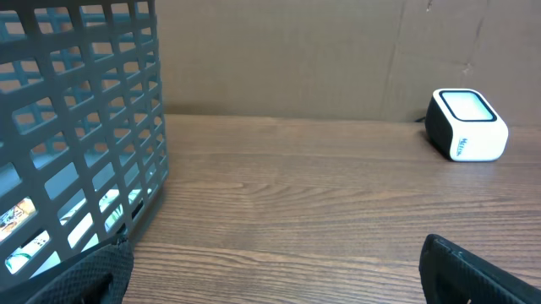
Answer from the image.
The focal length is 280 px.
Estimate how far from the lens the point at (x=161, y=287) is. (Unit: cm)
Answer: 26.4 cm, roughly.
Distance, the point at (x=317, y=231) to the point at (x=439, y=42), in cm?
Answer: approx 45.1 cm
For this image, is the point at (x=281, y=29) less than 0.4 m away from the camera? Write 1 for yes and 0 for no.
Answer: 0
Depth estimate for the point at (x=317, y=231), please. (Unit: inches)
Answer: The camera is 12.8 in from the point at (x=317, y=231).
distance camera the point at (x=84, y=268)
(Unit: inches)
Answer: 2.9 in, roughly.
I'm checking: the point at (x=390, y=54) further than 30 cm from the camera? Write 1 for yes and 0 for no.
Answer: 1
